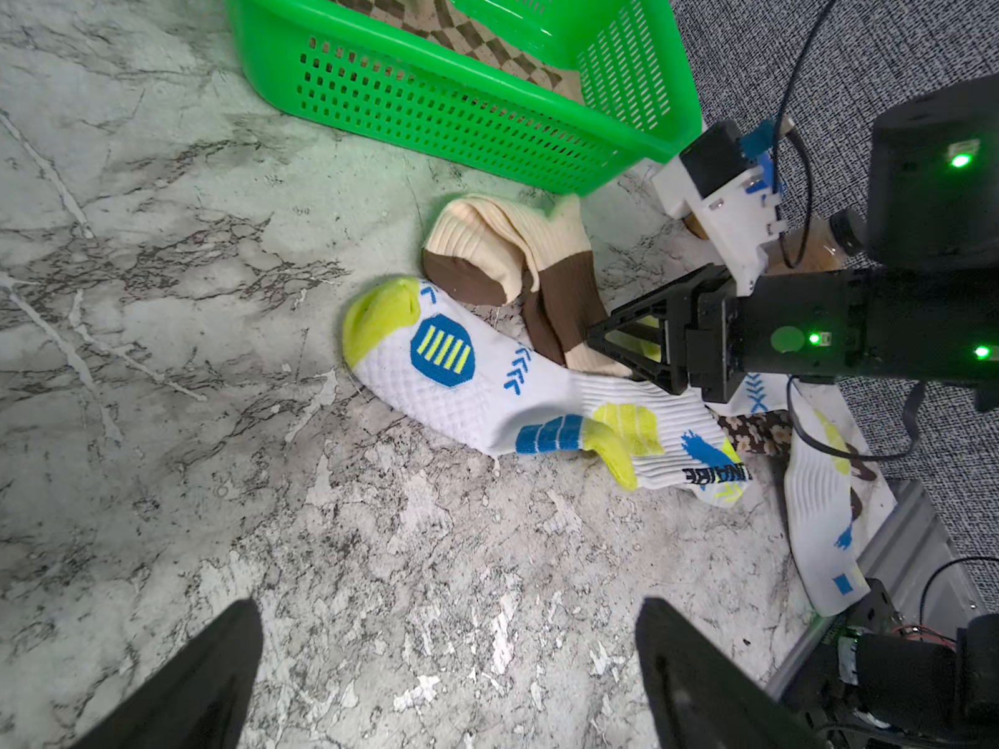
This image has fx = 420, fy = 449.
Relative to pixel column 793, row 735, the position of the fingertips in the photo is higher.
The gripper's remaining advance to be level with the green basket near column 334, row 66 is 9.2 inches.
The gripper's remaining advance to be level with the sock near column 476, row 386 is 7.2 inches.
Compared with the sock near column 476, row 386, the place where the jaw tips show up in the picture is lower.
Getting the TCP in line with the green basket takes 2.4 inches left and 5.2 inches up.
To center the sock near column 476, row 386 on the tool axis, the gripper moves 0.9 inches right and 1.6 inches down.
